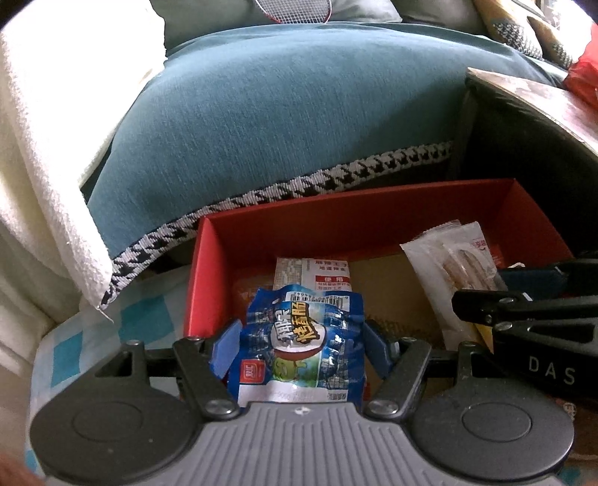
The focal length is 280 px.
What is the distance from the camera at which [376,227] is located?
222 mm

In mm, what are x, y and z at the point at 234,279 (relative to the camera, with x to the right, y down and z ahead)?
(-54, 19, 233)

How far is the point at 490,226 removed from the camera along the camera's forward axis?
0.23 meters

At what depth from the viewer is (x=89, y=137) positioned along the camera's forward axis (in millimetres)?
158

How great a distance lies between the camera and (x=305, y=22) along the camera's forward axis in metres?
0.49

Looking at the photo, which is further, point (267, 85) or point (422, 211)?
point (422, 211)

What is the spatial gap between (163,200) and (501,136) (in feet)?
1.04

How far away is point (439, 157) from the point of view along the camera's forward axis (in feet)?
0.87

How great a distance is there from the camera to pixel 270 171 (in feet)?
0.64

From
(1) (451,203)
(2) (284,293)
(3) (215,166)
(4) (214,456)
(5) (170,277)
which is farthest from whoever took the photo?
(5) (170,277)

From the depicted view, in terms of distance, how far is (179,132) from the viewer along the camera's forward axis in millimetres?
166

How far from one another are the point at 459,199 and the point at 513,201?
6.6cm

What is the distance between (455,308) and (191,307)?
14.8cm

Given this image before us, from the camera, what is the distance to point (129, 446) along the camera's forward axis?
39mm

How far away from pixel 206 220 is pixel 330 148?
0.357 ft

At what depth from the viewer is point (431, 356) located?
9.0cm

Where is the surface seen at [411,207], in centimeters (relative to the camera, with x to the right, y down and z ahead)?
(9.2, -4.0, 21.1)

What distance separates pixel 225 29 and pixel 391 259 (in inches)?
24.32

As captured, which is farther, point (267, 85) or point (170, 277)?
point (170, 277)

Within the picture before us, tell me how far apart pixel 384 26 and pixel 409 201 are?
0.50 meters

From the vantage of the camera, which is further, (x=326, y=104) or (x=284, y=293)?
(x=326, y=104)

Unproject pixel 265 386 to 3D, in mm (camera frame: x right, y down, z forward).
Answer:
(-17, 66, 131)

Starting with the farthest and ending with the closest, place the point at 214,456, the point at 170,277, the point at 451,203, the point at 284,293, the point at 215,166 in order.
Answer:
the point at 170,277 > the point at 451,203 > the point at 215,166 > the point at 284,293 > the point at 214,456
